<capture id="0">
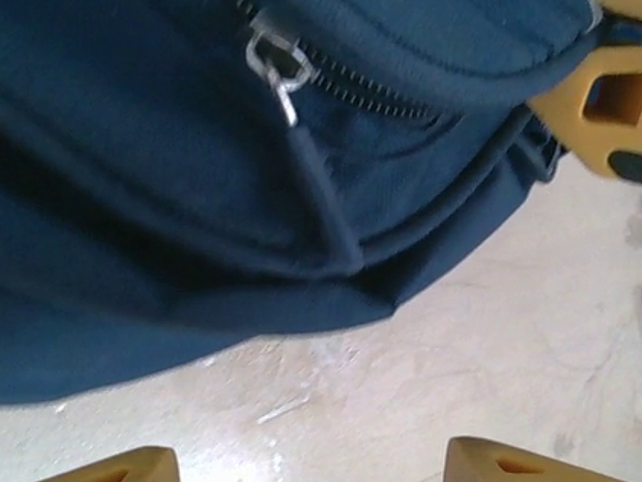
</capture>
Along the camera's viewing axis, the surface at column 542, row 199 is 0.34 m out.
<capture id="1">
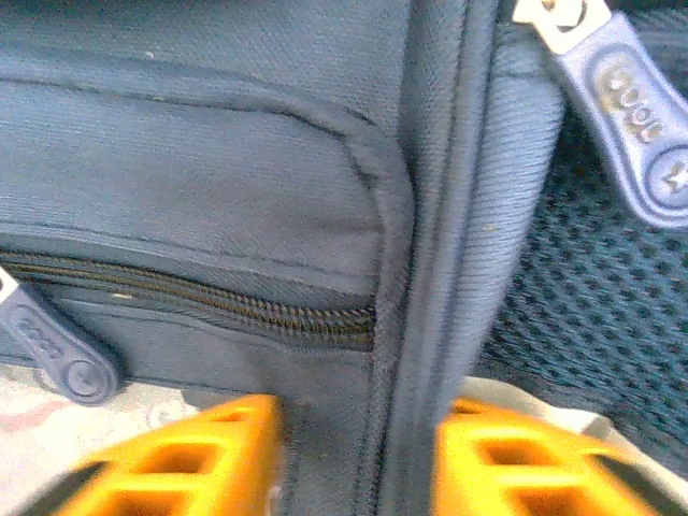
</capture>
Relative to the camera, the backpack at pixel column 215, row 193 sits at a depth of 0.08 m.
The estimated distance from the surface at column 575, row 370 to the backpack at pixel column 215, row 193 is 0.08 m.
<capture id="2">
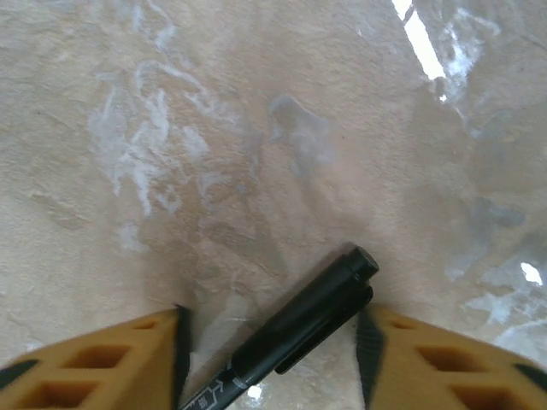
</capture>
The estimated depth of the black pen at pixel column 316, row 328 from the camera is 0.09 m.
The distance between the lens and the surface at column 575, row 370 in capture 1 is 0.09 m.
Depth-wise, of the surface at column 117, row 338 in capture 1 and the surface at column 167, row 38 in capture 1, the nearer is the surface at column 167, row 38 in capture 1.
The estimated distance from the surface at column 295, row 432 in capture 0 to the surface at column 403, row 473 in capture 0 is 0.07 m.
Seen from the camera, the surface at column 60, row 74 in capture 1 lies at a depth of 0.07 m.
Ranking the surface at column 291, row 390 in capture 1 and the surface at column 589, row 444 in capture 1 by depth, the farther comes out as the surface at column 291, row 390 in capture 1.
